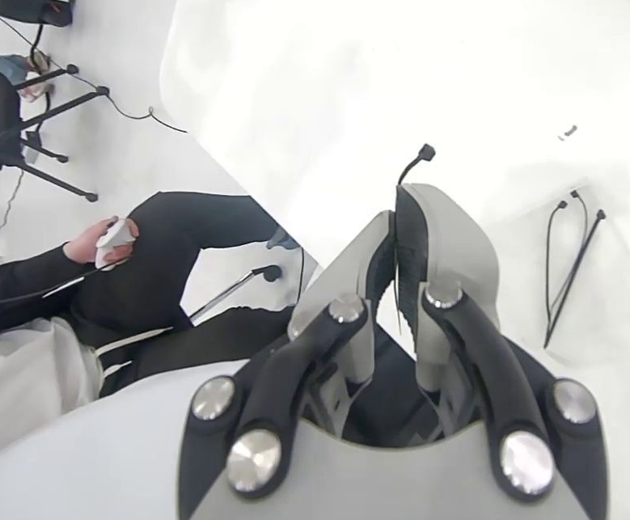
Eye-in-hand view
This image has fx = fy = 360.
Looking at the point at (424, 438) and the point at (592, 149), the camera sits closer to the point at (592, 149).
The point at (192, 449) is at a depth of 76 mm.
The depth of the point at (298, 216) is 363 mm.
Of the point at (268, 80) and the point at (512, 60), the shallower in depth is the point at (512, 60).
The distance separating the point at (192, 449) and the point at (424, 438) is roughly 724 mm.
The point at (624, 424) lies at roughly 197 mm from the camera.
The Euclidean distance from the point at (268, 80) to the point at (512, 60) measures 245 mm.
